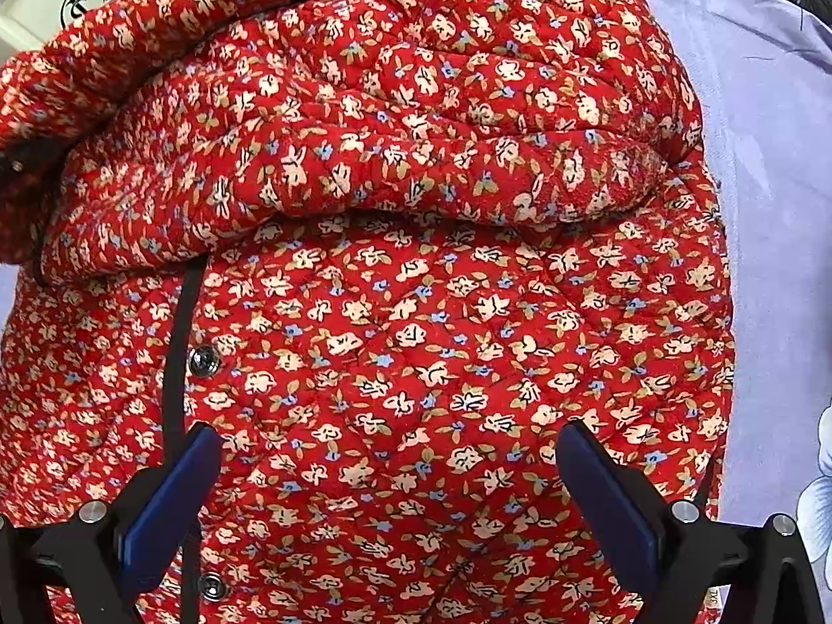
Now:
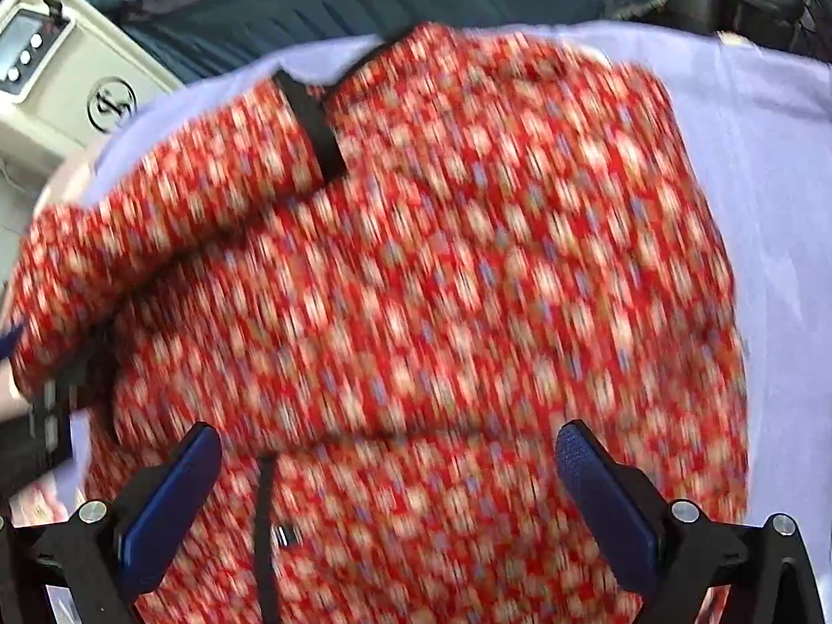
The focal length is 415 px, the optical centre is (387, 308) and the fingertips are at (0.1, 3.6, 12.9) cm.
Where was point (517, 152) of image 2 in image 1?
out of view
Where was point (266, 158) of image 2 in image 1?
out of view
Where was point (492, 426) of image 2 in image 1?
[448, 197]
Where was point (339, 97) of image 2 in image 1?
out of view
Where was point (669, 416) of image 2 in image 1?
[644, 227]
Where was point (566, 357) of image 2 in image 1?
[532, 137]
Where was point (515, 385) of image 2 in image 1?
[476, 163]
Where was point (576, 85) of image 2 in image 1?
out of view
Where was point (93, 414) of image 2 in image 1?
[24, 268]
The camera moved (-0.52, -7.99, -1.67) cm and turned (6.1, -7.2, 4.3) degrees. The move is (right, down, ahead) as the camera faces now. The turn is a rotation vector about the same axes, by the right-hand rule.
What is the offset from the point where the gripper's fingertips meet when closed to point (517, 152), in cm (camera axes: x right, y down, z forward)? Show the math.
Same point in image 1: out of view, so can't triangulate
Depth ≈ 18.6 cm
Right of the camera ≈ 6.3 cm
Down from the camera ≈ -7.6 cm
Offset = (right, down, depth) - fingertips = (6.3, -7.6, 18.6) - (0.1, 3.6, 12.9) = (6.2, -11.2, 5.7) cm
Between the fingers? no
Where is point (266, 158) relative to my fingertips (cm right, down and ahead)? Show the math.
Same point in image 1: out of view, so can't triangulate
Depth ≈ 21.2 cm
Right of the camera ≈ -6.7 cm
Down from the camera ≈ -8.3 cm
Offset = (right, down, depth) - fingertips = (-6.7, -8.3, 21.2) - (0.1, 3.6, 12.9) = (-6.8, -11.9, 8.3) cm
Between the fingers? no
